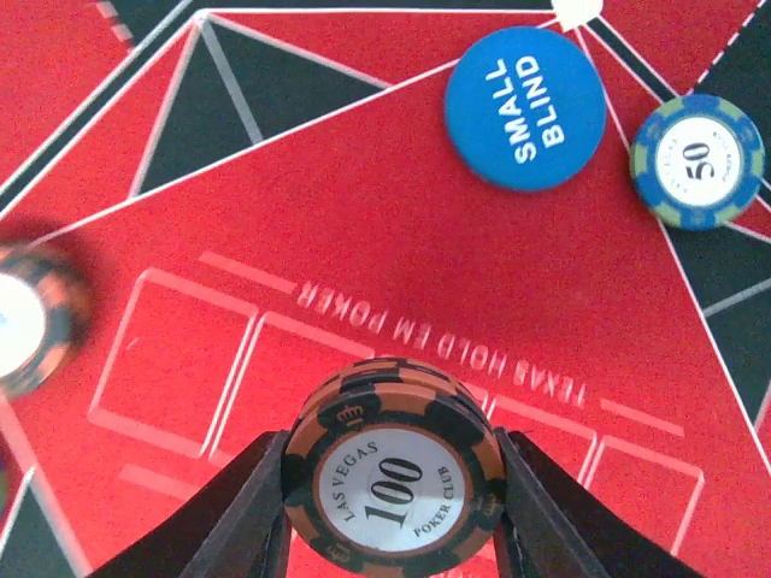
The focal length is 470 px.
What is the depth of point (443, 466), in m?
0.081
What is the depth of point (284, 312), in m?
0.140
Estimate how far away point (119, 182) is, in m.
0.137
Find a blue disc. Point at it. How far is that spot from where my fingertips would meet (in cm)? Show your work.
Where the fingertips would meet: pixel (390, 458), depth ≈ 9.5 cm
Blue disc: pixel (525, 111), depth ≈ 13.9 cm
Ahead = object depth − fingertip depth = 13.9 − 9.5 = 4.4 cm
Right of the fingertips ≈ 4.1 cm
Down from the fingertips ≈ -8.7 cm
Distance = √(ahead² + right² + down²) = √(4.4² + 4.1² + (-8.7)²) = 10.6 cm
